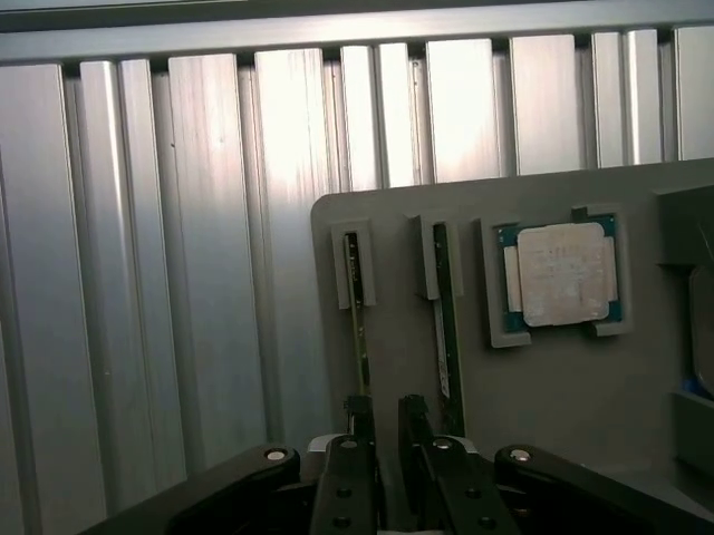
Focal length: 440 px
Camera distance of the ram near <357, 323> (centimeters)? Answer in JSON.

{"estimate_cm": 18.1}

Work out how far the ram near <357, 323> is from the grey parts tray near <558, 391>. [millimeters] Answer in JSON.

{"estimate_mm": 103}

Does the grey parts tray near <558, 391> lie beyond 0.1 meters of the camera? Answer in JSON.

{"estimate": true}

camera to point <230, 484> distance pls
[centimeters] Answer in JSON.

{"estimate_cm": 8.8}

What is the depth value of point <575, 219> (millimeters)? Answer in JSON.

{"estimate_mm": 199}

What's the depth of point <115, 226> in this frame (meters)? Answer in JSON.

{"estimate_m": 0.205}

